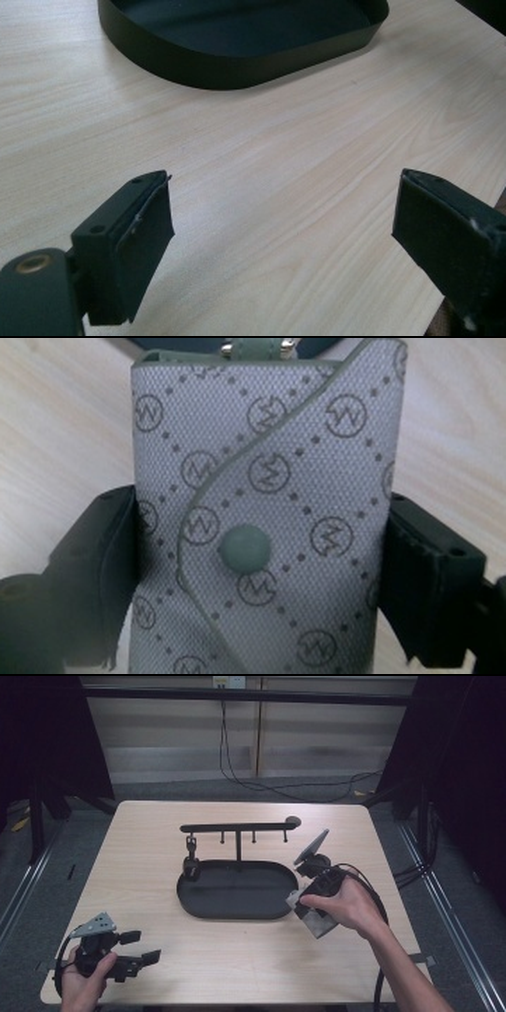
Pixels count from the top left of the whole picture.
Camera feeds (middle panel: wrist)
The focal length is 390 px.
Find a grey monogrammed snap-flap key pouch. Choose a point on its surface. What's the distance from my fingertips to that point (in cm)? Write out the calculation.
Where the fingertips would meet: at (243, 512), depth ≈ 11.2 cm
Grey monogrammed snap-flap key pouch: at (263, 535), depth ≈ 7.5 cm
Forward = object depth - fingertip depth = 7.5 - 11.2 = -3.7 cm
Right of the fingertips ≈ 0.1 cm
Down from the fingertips ≈ 0.2 cm
Distance = sqrt(forward^2 + right^2 + down^2) = sqrt((-3.7)^2 + 0.1^2 + 0.2^2) = 3.7 cm
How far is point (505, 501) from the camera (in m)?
0.186
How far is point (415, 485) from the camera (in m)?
0.189
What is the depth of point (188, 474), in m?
0.077
